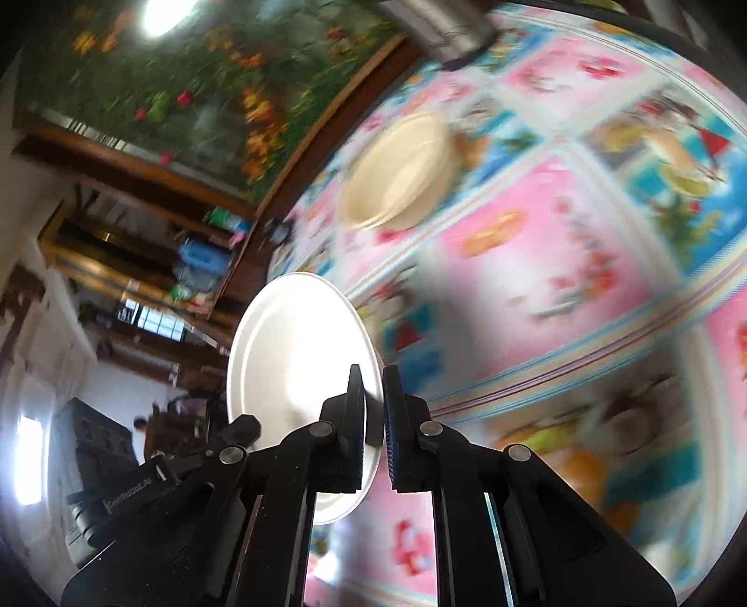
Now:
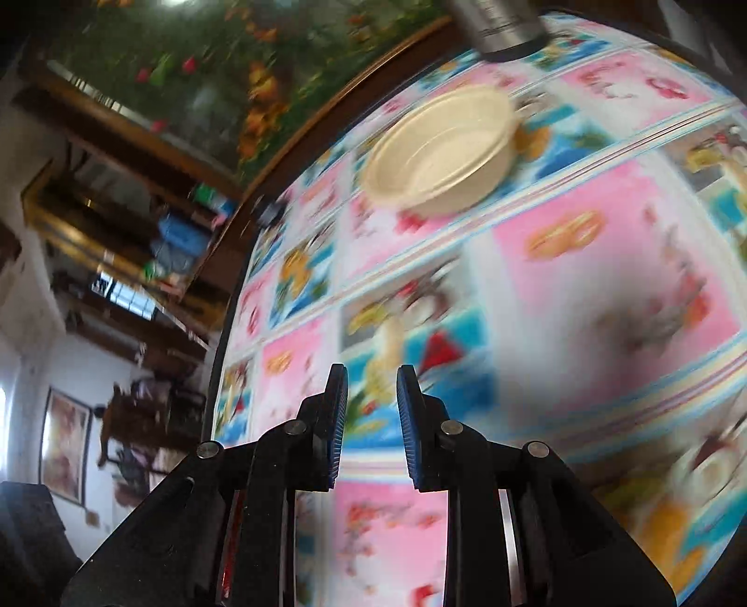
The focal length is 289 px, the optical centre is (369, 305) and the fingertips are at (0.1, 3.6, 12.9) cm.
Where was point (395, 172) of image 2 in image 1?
[367, 198]
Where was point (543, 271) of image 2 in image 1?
[476, 265]
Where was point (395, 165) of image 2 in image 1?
[367, 191]
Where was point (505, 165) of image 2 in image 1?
[450, 178]
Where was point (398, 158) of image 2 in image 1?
[369, 184]
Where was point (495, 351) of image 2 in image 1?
[442, 332]
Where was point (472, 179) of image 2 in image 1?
[424, 196]
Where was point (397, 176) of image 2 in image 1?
[369, 201]
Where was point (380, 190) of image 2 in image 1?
[354, 217]
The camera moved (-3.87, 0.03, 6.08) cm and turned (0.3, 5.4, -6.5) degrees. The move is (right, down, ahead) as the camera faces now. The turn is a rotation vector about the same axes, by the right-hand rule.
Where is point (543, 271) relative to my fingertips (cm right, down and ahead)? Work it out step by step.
In image 1: (476, 265)
Lens distortion: too large to triangulate
Depth by eye ≈ 13.9 cm
Right of the camera ≈ 9.7 cm
Down from the camera ≈ -1.9 cm
Offset = (right, down, depth) - fingertips = (9.7, -1.9, 13.9) - (0.1, 3.6, 12.9) = (9.6, -5.5, 1.0) cm
Would the fingertips close on that exact spot? no
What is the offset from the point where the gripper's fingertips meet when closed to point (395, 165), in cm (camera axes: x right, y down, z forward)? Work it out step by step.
In image 1: (367, 191)
Lens distortion: small
With the camera's turn undone = (367, 191) rotated by (-0.3, -5.4, 6.5) degrees = (353, 191)
Shift in x = 353 - 395 = -42 px
Pixels from centre = 353 - 369 = -16 px
Depth = (focal length · move right - pixels from centre · move ahead) / shift = (289 · (-3.87) - (-16) · 6.08) / (-42) = (-1118.43 - (-97.28)) / (-42) = -1021.15 / (-42) = 24.3 cm
Right of the camera ≈ 2.4 cm
Down from the camera ≈ -12.9 cm
Offset = (right, down, depth) - fingertips = (2.4, -12.9, 24.3) - (0.1, 3.6, 12.9) = (2.3, -16.5, 11.4) cm
Would the fingertips close on that exact spot? no
